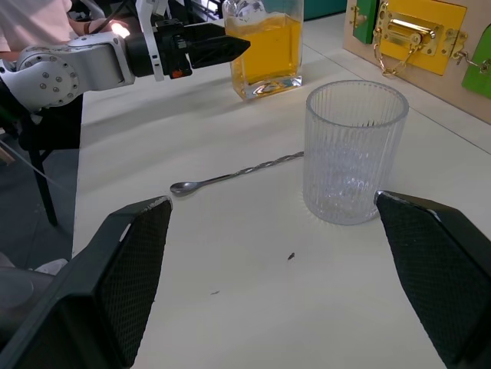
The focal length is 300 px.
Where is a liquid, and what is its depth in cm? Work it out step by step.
Location: (266, 69)
Edge pixels: (263, 21), (269, 93)
Apparent size = sqrt((269 - 263)^2 + (93 - 21)^2) = 72 px
Physical size: about 9.0 cm
Distance = focal length * physical size / apparent size = 300 * 9.0 / 72 = 37.5 cm
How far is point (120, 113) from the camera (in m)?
0.412
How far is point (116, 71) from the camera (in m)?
0.358
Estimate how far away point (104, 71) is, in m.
0.349
